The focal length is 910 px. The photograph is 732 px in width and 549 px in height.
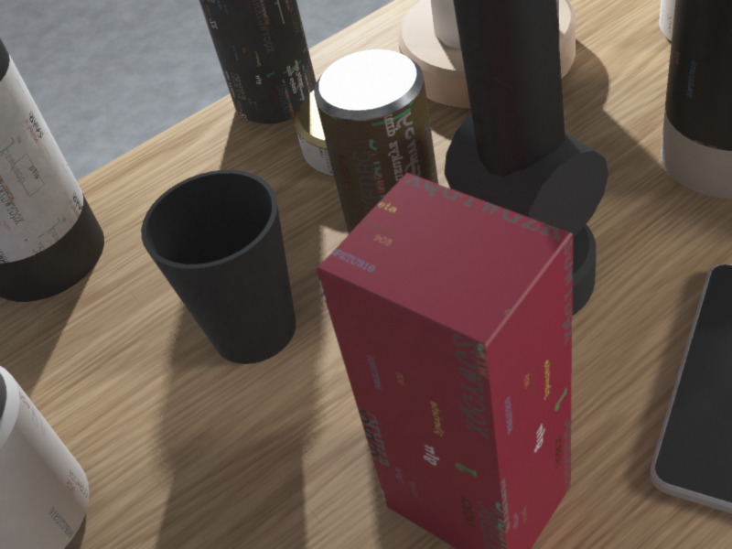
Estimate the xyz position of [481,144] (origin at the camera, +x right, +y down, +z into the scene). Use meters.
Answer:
(0.060, -0.068, 0.473)

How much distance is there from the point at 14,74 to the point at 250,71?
183 millimetres

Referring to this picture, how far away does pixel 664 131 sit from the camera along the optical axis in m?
0.606

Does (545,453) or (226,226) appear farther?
(226,226)

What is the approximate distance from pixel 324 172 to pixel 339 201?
2.9cm

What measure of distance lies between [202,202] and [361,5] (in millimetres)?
2066

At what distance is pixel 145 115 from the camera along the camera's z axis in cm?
230.6

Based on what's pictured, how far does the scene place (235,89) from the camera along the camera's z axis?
2.304 ft

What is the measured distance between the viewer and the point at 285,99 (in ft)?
2.303

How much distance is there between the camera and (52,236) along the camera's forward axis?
0.604 meters

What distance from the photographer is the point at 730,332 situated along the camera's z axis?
0.512 meters

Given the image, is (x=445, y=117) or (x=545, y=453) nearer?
(x=545, y=453)

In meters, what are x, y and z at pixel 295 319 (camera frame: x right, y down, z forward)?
(-0.045, 0.029, 0.574)

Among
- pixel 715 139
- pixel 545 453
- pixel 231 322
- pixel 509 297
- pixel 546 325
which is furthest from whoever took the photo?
pixel 715 139

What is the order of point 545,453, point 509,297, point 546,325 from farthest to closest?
point 545,453
point 546,325
point 509,297

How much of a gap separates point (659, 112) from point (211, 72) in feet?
6.173

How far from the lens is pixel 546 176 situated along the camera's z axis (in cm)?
46.2

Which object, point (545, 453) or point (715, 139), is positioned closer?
point (545, 453)

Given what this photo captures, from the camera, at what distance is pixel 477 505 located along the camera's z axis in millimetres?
405

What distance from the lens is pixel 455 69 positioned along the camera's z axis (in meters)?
0.674

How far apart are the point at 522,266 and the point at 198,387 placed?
0.947 feet

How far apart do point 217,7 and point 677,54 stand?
314 millimetres

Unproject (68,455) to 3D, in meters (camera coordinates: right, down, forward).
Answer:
(-0.163, 0.099, 0.498)
